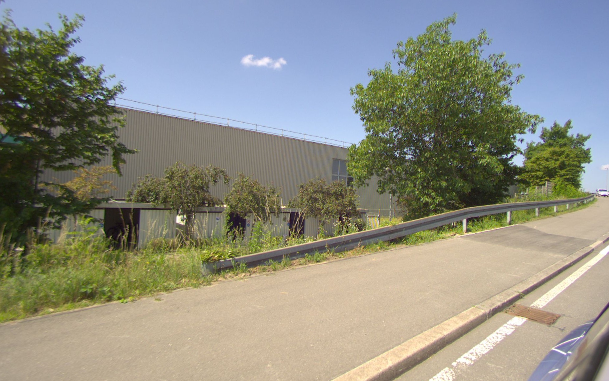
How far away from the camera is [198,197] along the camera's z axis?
17770 millimetres

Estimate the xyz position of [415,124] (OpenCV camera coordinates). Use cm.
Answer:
(546, -315, 1608)

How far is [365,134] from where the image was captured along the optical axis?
1720 cm

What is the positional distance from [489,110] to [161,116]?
76.2 ft

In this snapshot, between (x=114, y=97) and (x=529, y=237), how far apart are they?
35.6 ft

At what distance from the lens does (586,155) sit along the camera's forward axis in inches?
1757

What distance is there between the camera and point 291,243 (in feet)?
73.1

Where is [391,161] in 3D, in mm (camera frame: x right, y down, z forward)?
(5104, -1637, 19123)

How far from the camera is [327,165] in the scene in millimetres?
37646

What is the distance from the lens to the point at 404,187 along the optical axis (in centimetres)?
1817

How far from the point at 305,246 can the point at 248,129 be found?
1444 cm

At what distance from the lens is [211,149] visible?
28.9 meters

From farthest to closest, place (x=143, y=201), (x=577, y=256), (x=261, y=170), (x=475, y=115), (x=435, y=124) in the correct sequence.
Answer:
(x=261, y=170), (x=435, y=124), (x=143, y=201), (x=475, y=115), (x=577, y=256)

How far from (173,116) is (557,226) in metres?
25.9

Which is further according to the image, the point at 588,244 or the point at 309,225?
the point at 309,225

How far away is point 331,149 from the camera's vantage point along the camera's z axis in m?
38.0

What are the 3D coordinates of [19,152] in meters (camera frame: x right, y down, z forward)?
(-5.14, -0.65, 5.80)

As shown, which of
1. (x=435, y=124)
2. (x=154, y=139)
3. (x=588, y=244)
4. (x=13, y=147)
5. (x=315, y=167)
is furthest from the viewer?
(x=315, y=167)

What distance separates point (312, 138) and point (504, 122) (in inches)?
839

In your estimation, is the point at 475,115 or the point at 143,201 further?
the point at 143,201

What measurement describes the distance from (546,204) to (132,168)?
2666 centimetres

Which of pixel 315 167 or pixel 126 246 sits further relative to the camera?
pixel 315 167

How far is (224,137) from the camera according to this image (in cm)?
2964
